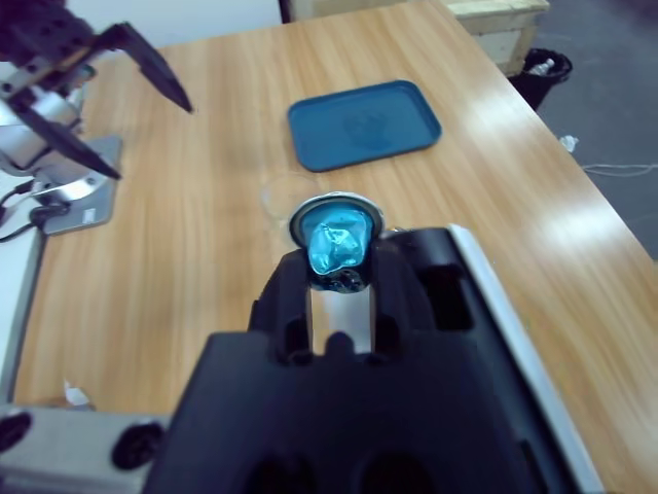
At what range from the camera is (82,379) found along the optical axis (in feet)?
1.159

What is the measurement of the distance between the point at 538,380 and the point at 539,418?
16 mm

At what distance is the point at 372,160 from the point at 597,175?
154.2 cm

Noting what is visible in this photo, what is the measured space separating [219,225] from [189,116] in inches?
10.48

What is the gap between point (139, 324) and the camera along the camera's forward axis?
0.381 meters

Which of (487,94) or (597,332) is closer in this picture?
(597,332)

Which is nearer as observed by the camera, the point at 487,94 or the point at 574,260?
the point at 574,260

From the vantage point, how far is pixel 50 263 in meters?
0.433

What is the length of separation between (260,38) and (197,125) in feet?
0.968

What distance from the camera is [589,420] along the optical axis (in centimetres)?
30.7

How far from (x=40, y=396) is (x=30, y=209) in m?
0.315

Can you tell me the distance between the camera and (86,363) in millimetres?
362

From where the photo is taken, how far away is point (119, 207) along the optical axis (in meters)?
0.472

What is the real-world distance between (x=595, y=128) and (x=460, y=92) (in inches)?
62.70

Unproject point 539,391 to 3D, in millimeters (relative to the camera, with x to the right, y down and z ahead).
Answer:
(85, 55, 128)

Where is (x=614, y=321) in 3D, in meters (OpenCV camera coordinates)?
(0.324, 0.070, 0.352)

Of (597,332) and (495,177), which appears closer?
(597,332)

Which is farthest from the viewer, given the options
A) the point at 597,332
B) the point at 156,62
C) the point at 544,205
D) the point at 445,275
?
the point at 544,205

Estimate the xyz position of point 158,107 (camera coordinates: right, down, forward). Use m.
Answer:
(-0.343, -0.295, 0.581)

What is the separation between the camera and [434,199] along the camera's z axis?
0.451 meters

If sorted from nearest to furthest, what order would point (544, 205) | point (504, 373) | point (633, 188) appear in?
1. point (504, 373)
2. point (544, 205)
3. point (633, 188)

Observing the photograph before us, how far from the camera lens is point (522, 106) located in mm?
530

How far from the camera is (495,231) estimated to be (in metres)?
0.419
